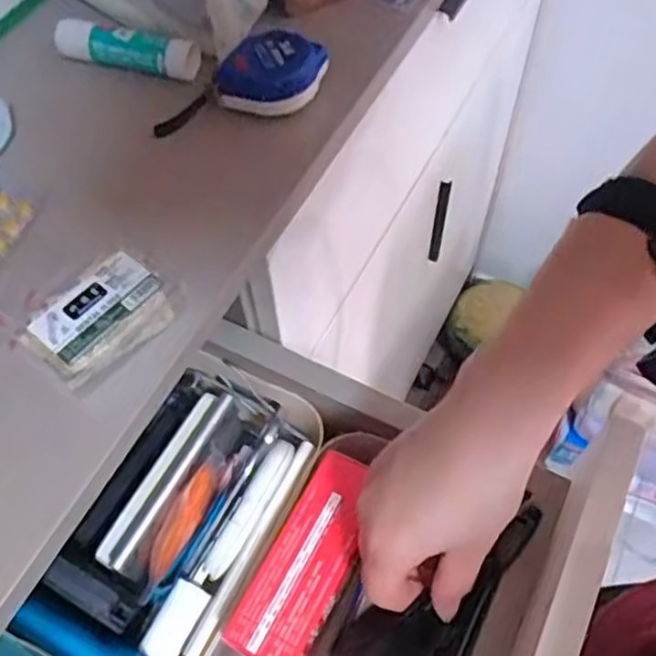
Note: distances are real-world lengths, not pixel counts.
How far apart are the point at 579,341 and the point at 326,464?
0.173m

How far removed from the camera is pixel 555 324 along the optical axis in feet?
1.073

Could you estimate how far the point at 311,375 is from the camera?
1.473 feet

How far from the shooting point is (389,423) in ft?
1.433

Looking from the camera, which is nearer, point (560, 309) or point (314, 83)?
point (560, 309)

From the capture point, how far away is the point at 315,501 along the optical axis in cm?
41.3

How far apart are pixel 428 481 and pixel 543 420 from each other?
60 millimetres

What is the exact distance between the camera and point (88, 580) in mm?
392

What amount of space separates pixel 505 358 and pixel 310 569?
16.5cm

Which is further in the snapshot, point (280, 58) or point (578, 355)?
point (280, 58)

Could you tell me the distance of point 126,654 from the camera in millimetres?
388

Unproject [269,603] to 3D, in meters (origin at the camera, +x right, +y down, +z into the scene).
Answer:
(-0.032, 0.151, 0.383)

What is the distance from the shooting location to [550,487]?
1.379ft

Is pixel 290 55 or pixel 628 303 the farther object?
pixel 290 55

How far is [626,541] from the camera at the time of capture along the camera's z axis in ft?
4.174

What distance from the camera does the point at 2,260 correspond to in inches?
15.64

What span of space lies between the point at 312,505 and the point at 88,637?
142 millimetres

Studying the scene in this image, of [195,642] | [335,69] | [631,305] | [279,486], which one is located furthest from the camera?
[335,69]

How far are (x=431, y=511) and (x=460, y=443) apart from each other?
0.112 ft

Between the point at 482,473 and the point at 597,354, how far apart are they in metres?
0.076

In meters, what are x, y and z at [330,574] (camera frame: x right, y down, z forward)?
(0.001, 0.138, 0.393)

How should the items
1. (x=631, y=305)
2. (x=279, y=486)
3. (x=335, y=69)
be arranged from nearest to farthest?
(x=631, y=305)
(x=279, y=486)
(x=335, y=69)

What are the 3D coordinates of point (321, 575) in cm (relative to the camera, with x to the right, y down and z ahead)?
(-0.4, 13.9, 39.3)
